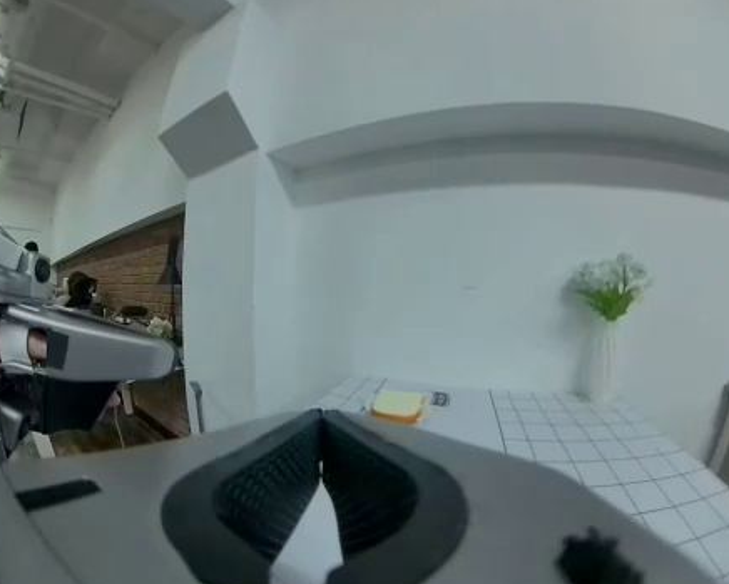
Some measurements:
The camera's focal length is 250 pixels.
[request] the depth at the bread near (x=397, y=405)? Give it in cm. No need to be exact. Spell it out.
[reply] Fifty-seven centimetres.
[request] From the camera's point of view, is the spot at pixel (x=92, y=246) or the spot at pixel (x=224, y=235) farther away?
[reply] The spot at pixel (x=92, y=246).
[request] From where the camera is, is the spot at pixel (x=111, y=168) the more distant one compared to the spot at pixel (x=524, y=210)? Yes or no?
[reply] Yes.
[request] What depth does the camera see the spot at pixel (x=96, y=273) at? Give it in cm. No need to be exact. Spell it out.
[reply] One hundred fifty-four centimetres.
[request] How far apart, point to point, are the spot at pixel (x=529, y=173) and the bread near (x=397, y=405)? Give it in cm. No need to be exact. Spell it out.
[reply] Seventy centimetres.
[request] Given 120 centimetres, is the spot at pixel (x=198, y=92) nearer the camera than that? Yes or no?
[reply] Yes.
